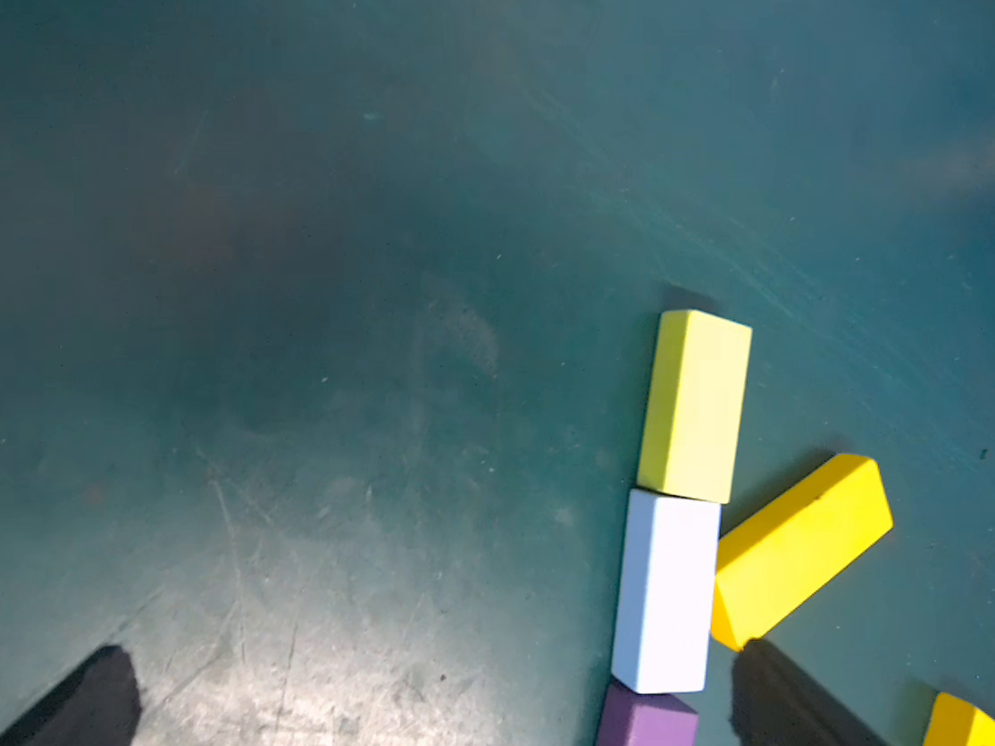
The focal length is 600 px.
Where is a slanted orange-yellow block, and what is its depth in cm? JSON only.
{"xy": [815, 529], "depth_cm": 22.6}
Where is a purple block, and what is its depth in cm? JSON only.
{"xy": [648, 726], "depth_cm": 19.4}
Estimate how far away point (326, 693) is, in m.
0.17
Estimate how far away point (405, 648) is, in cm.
18.1
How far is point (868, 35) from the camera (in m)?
0.26
